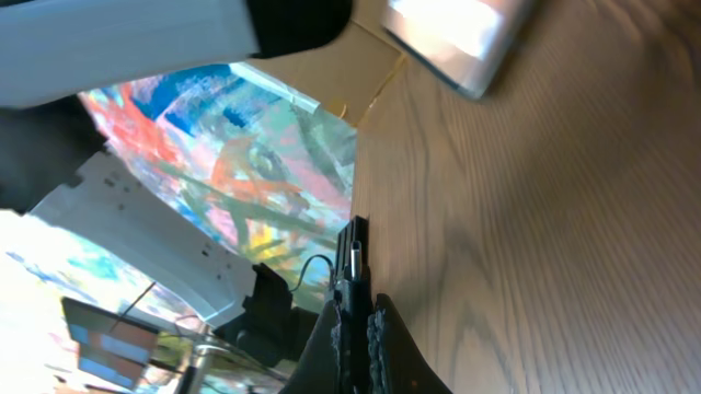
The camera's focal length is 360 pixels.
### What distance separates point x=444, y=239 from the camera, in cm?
The depth is 37.6cm.

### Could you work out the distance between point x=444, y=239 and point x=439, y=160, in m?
Around 0.119m, point to point.

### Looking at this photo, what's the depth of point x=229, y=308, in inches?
It's 13.5in away.

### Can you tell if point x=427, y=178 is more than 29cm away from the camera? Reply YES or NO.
YES

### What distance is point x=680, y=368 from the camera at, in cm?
Depth: 17.1cm.

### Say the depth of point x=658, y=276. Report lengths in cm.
The camera is 19.3cm from point x=658, y=276.

